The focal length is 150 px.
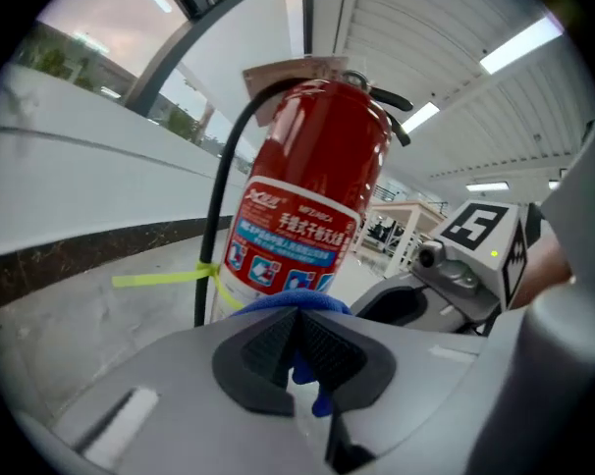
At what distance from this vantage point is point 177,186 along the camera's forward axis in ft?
1.380

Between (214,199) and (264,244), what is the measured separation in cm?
8.2

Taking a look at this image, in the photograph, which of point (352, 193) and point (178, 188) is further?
point (178, 188)

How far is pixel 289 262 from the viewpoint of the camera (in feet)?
0.355

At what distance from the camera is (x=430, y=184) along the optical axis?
12.673 ft

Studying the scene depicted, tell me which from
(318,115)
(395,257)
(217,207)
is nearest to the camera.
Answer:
(318,115)

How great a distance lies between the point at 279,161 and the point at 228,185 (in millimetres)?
808

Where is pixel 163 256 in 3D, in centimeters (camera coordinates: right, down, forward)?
(-44.5, 6.7, 39.1)

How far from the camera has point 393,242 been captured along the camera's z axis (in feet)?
13.182

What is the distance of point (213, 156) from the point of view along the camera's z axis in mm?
541

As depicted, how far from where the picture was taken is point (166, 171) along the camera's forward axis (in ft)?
1.142

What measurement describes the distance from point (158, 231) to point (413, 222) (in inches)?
65.71

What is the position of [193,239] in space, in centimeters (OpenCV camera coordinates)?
(-47.7, 1.4, 60.0)

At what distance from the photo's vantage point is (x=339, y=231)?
11.0 cm

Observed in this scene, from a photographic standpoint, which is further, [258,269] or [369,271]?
[369,271]

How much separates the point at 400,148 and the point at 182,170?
465.6 centimetres

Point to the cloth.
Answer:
(295, 300)

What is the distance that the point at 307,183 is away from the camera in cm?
9.8
